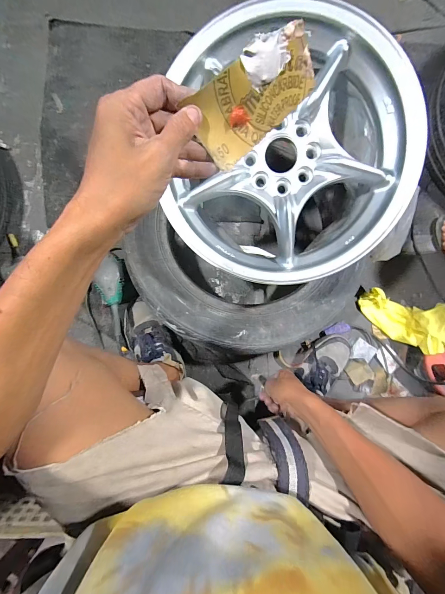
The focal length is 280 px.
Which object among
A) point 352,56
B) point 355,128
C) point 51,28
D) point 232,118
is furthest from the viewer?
point 51,28

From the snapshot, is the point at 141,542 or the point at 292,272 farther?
the point at 292,272

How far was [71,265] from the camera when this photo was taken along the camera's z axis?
0.208 m

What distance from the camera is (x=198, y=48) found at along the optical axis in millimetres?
411

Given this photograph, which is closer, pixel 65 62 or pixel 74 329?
pixel 74 329

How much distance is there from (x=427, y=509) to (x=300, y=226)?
0.630m

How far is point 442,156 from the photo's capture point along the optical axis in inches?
28.67

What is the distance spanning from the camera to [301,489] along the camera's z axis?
13.53 inches

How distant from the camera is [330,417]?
408mm

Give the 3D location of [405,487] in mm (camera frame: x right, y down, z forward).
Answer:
(207, 215, 319)

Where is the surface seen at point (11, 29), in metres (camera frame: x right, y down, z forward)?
(-0.585, -0.743, 0.783)

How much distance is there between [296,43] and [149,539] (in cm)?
42.5

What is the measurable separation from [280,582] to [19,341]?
265 millimetres

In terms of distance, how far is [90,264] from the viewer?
222 mm

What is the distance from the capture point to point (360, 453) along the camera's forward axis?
1.184 ft

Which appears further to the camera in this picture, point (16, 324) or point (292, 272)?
point (292, 272)

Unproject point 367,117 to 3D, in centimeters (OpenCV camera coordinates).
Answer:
(24.3, -30.0, 47.3)

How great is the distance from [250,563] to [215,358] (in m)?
0.504

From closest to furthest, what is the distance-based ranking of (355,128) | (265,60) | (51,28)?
1. (265,60)
2. (355,128)
3. (51,28)

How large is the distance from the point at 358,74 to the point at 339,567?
0.619 metres

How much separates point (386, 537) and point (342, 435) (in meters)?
0.107

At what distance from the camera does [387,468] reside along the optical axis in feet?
1.113

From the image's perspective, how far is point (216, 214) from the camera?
2.469ft
